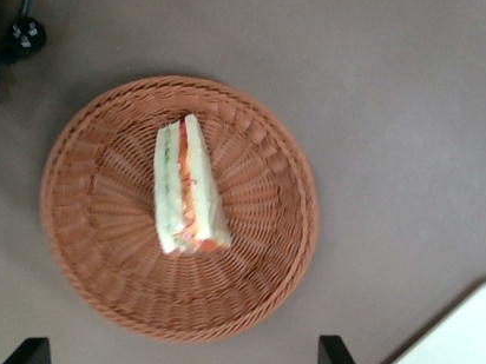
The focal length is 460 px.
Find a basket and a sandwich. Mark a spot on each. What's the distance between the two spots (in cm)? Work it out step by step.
Basket: pixel (98, 257), depth: about 53.2 cm
Sandwich: pixel (186, 186), depth: about 43.5 cm
Gap in the image plane: about 14.1 cm
Depth gap = 53.2 - 43.5 = 9.7 cm
Straight-line distance = sqrt(gap in the image plane^2 + depth gap^2) = sqrt(14.1^2 + 9.7^2) = 17.1 cm
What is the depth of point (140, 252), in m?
0.540
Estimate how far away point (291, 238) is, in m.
0.504
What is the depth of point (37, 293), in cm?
56.6
